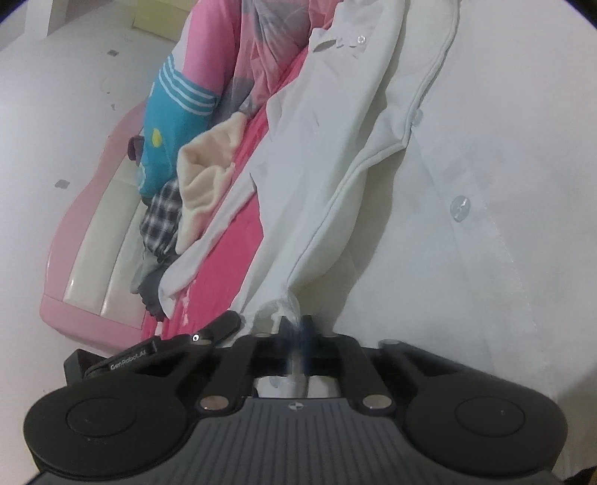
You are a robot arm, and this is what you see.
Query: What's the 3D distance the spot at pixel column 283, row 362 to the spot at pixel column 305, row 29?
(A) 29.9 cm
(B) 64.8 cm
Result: B
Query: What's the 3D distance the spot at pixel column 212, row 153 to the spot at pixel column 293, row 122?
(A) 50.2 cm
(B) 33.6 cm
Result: B
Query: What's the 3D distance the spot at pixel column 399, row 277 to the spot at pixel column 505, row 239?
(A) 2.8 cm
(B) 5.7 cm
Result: B
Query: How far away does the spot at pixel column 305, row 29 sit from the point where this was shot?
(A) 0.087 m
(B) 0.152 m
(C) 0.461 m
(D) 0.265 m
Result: C
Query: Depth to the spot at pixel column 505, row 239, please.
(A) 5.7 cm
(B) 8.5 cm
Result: B
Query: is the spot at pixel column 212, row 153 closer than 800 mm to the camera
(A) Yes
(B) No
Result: A
